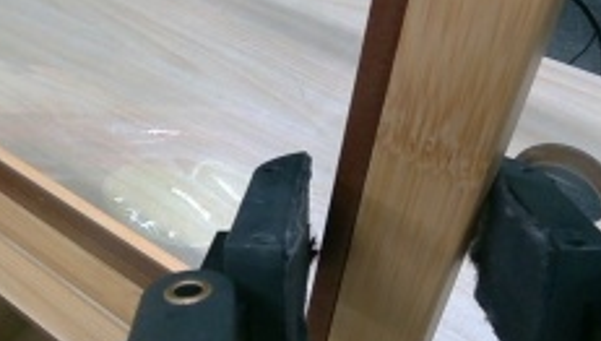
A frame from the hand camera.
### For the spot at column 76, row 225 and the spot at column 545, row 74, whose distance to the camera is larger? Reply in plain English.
That would be the spot at column 545, row 74.

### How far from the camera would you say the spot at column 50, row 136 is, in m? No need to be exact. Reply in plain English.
I'd say 0.31 m.

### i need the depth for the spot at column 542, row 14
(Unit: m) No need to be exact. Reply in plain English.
0.06 m.

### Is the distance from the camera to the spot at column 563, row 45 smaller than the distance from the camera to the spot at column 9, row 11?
no

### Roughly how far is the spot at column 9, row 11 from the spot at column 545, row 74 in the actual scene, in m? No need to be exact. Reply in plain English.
0.34 m or so.

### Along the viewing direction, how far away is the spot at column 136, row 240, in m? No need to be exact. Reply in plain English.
0.17 m.

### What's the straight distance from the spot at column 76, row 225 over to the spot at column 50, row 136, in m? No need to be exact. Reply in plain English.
About 0.15 m apart.

